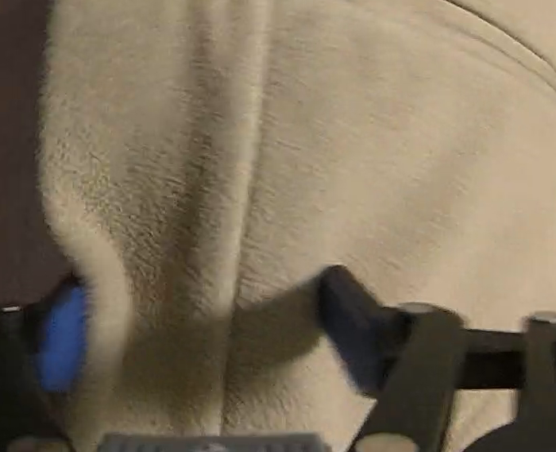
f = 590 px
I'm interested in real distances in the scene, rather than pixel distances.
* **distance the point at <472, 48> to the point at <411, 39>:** 4.0 cm
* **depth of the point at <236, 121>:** 14.5 cm
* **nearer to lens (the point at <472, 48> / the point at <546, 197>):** The point at <472, 48>
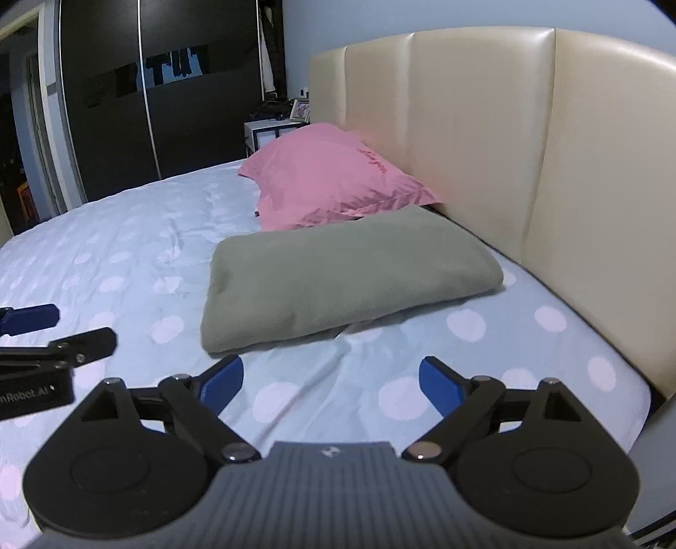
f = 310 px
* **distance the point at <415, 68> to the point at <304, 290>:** 70.2 cm
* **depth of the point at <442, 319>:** 51.2 cm
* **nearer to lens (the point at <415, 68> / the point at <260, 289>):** The point at <260, 289>
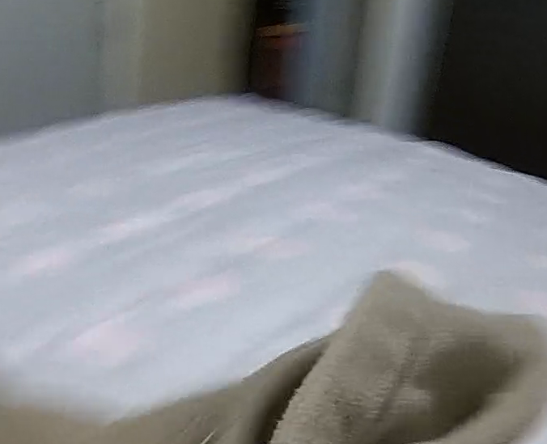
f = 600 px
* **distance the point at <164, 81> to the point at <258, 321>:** 200.8 cm
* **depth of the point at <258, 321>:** 56.2 cm
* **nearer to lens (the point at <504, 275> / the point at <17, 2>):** The point at <504, 275>
